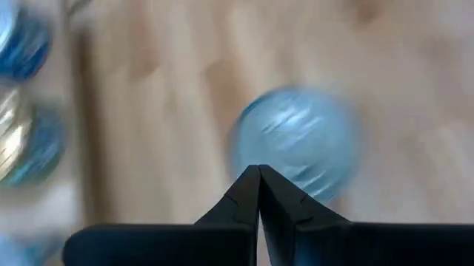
Operator: What's the along-axis gap between the gripper tips and the silver lid at (13, 11)?
1. 22 millimetres
2. 41 millimetres
3. 76 millimetres
4. 142 millimetres
Robot: 4
Operator: What's the along-axis gap between the gripper tips and the blue-labelled silver can at (25, 30)?
1. 94 millimetres
2. 145 millimetres
Robot: 2
Operator: Does reaching the blue-labelled silver can at (25, 30) mean moving the hand left or right?
1. right
2. left
Robot: 2
Operator: How far is the silver lid at (13, 11) displaced sideways from the gripper fingers?
1. left: 212 millimetres
2. right: 212 millimetres
Robot: 1
Operator: Vertical offset of the blue-labelled silver can at (25, 30) w.r.t. gripper axis, gripper frame.
1. down: 72 millimetres
2. up: 72 millimetres
Robot: 2
